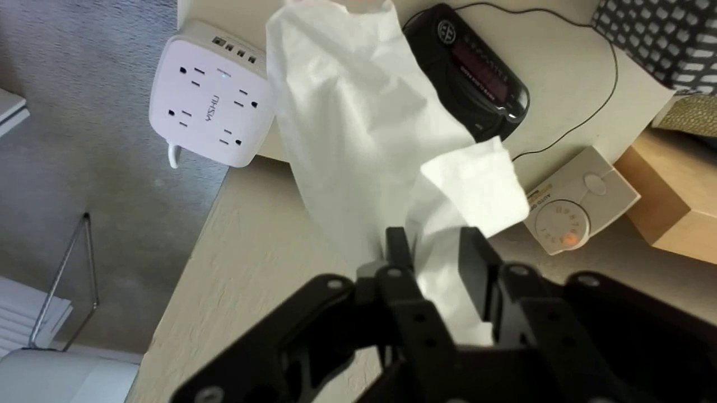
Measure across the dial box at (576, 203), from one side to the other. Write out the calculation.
Physical span: about 7.3 cm
Edges: (554, 174), (599, 232)
Span in the image = sqrt((599 - 554)^2 + (232 - 174)^2) = 73 px
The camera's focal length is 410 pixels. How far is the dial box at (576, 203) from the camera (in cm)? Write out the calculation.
Depth = focal length * physical span / span in the image = 410 * 7.3 / 73 = 41.0 cm
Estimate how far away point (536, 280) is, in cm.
12.3
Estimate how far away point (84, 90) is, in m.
1.123
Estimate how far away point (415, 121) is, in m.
0.181
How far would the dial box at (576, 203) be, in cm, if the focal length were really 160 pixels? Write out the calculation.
Depth = focal length * physical span / span in the image = 160 * 7.3 / 73 = 16.0 cm
